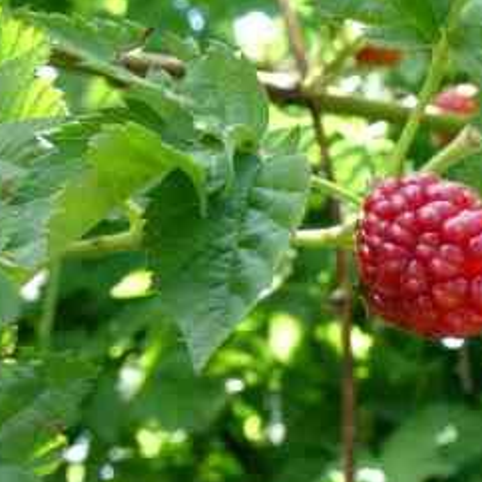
> What's the depth of the branch at [273, 88] in this frame? Use cm. Reply in plain English.
Looking through the camera, the branch at [273, 88] is about 43.9 centimeters away.
> Let me know the depth of the green stem at [421, 102]. Use cm. Reply in plain English.
In this image, the depth of the green stem at [421, 102] is roughly 35.2 centimeters.
> Distance, the branch at [273, 88] to the green stem at [421, 102]? Use cm. Reply in plain English.
The straight-line distance between the branch at [273, 88] and the green stem at [421, 102] is 9.1 centimeters.
